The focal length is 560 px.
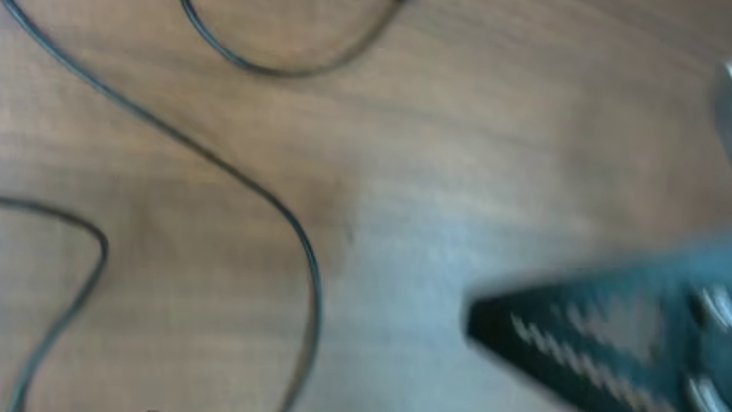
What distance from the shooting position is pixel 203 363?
0.918 feet

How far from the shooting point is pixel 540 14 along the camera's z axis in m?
0.366

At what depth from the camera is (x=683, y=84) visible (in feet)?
1.432

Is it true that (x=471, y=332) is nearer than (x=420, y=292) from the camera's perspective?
Yes

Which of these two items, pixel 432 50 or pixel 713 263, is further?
pixel 432 50

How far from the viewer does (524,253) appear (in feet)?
1.238

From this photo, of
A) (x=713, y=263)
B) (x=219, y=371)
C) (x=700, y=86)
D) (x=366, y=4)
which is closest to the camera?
(x=713, y=263)

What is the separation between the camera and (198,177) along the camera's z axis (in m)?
0.273

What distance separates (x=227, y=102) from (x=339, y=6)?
0.080 meters

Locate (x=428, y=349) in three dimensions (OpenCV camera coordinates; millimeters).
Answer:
(39, 90, 346)

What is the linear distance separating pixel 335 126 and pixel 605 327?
0.627 feet

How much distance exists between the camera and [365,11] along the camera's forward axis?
309 mm

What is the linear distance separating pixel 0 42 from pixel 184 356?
0.165 meters

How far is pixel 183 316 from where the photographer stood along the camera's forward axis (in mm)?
273

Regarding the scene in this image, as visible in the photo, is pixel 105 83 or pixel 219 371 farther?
pixel 219 371

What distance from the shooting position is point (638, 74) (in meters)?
0.413

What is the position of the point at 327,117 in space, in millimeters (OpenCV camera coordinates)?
(-21, -47, 302)

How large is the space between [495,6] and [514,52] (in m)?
0.030

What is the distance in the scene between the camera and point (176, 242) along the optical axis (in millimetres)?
269

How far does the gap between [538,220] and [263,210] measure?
7.54 inches

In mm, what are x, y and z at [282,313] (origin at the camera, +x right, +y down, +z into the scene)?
(-46, 59, 299)

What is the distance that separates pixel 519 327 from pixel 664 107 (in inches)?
13.38

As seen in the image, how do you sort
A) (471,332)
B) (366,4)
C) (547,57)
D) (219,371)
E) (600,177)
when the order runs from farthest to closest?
(600,177), (547,57), (366,4), (219,371), (471,332)
